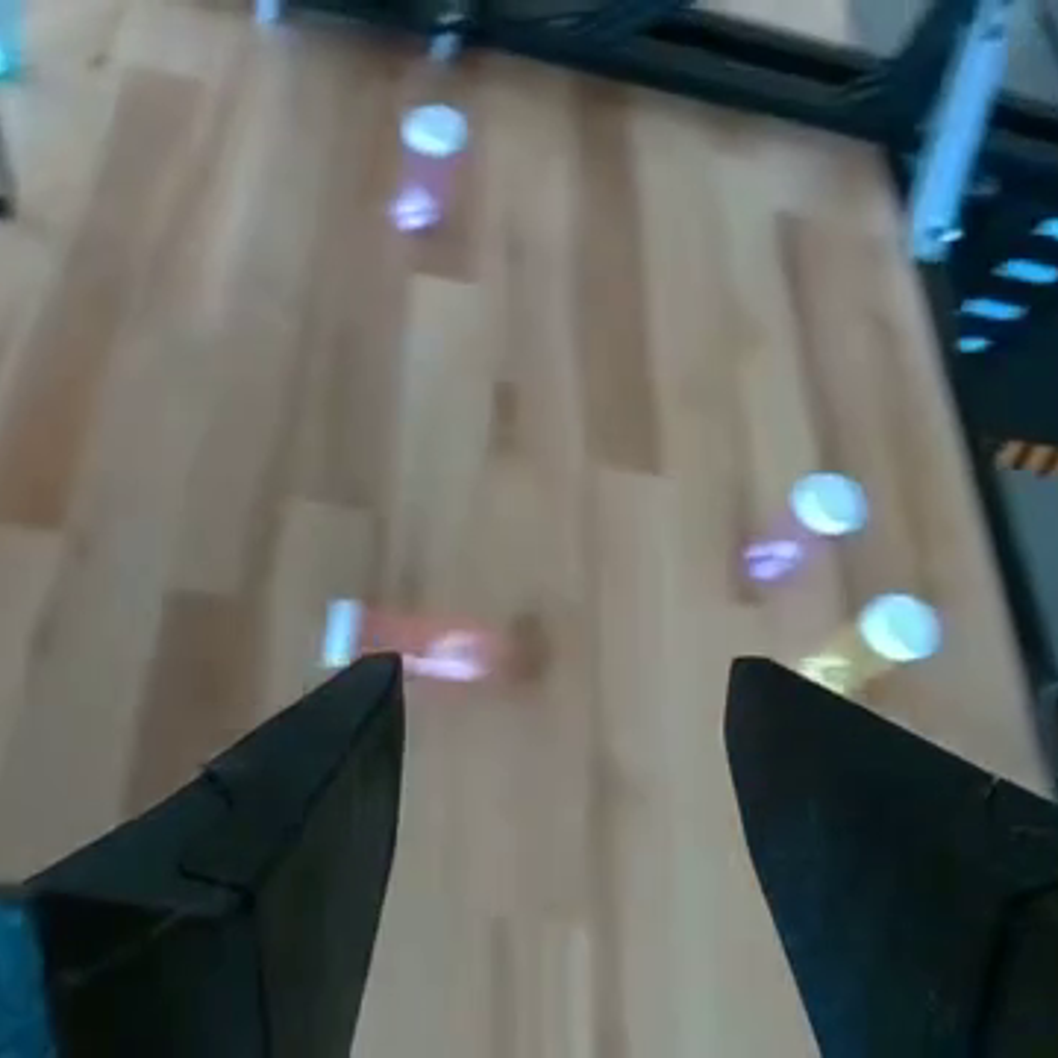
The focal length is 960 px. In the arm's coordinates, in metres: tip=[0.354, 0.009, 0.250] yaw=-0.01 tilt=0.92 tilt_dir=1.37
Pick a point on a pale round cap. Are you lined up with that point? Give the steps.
Pale round cap: pixel (897, 627)
Going straight down, the gripper lands at: (351, 976)
Error right in the image ~ 0.204 m
Error up in the image ~ 0.127 m
Image right, in the arm's axes = (cos(yaw), sin(yaw)) = (cos(-0.01), sin(-0.01)) = (1.000, -0.010)
Image up, in the arm's axes = (-sin(yaw), cos(yaw)) = (0.010, 1.000)
Move = error right * image right + error up * image up = 0.204 * (1.000, -0.010) + 0.127 * (0.010, 1.000) = (0.205, 0.125) m
Goal = tip + move = (0.354, 0.009) + (0.205, 0.125) = (0.559, 0.134) m
Length of the move = sqrt(0.205**2 + 0.125**2) = 0.240 m
Lined up (within 0.02 m)? 0.240 >= 0.02, so no
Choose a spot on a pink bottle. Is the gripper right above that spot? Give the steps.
Pink bottle: pixel (436, 130)
Going straight down, the gripper lands at: (351, 976)
Error right in the image ~ 0.005 m
Error up in the image ~ 0.365 m
Image right, in the arm's axes = (cos(yaw), sin(yaw)) = (cos(-0.01), sin(-0.01)) = (1.000, -0.010)
Image up, in the arm's axes = (-sin(yaw), cos(yaw)) = (0.010, 1.000)
Move = error right * image right + error up * image up = 0.005 * (1.000, -0.010) + 0.365 * (0.010, 1.000) = (0.009, 0.365) m
Goal = tip + move = (0.354, 0.009) + (0.009, 0.365) = (0.363, 0.374) m
Length of the move = sqrt(0.009**2 + 0.365**2) = 0.365 m
Lined up (within 0.02 m)? 0.365 >= 0.02, so no
